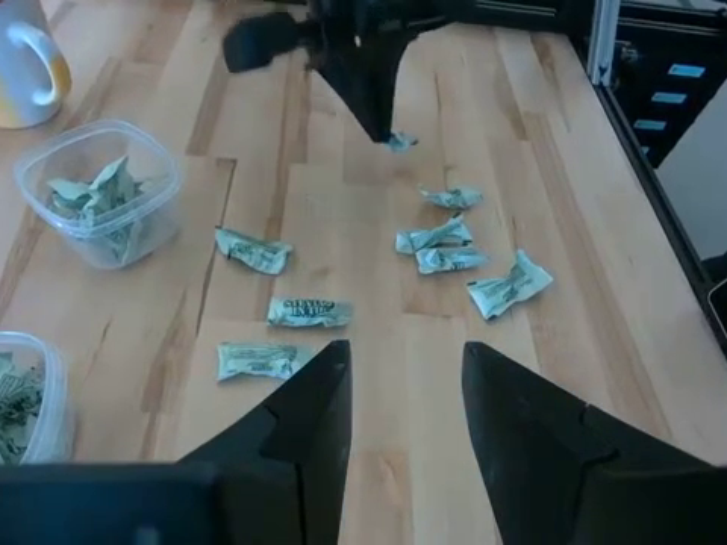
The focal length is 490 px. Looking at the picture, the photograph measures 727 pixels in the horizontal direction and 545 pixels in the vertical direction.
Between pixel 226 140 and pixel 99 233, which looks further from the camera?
pixel 226 140

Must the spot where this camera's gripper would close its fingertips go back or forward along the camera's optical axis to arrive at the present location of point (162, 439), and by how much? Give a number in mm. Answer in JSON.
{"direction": "forward", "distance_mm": 157}

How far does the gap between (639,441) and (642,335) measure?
324mm

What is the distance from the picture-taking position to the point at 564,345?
33.1cm

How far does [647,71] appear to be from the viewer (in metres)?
0.640

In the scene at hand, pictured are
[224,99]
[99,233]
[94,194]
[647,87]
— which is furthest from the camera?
[647,87]

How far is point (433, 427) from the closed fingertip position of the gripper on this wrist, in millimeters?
194

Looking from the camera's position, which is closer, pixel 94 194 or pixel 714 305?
pixel 94 194

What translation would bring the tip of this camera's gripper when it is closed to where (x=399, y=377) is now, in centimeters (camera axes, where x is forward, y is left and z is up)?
(19.4, -1.2, -4.5)

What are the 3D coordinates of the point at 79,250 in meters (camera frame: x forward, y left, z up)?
(0.311, 0.181, 0.014)

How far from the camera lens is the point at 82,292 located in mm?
315

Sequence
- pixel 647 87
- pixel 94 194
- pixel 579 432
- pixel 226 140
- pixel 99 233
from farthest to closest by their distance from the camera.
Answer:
pixel 647 87
pixel 226 140
pixel 94 194
pixel 99 233
pixel 579 432

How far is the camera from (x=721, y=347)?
34.3cm

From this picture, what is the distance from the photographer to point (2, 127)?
1.301ft

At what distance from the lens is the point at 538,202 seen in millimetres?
415

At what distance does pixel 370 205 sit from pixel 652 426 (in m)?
0.246

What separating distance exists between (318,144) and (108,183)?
0.180m

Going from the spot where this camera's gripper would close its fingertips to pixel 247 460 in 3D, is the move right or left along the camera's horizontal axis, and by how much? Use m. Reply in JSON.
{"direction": "left", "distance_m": 0.024}

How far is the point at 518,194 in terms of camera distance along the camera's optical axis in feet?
1.369

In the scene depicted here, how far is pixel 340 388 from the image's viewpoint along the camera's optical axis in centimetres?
8.2

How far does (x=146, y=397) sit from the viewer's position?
279 mm

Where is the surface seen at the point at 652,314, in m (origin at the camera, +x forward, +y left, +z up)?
(0.355, -0.211, -0.031)

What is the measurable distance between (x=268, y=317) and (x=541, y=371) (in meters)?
0.180

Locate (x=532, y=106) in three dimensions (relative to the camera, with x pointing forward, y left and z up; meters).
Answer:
(0.501, -0.173, 0.169)

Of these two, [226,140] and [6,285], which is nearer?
[6,285]

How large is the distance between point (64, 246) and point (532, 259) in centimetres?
33.7

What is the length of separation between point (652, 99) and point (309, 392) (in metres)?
0.755
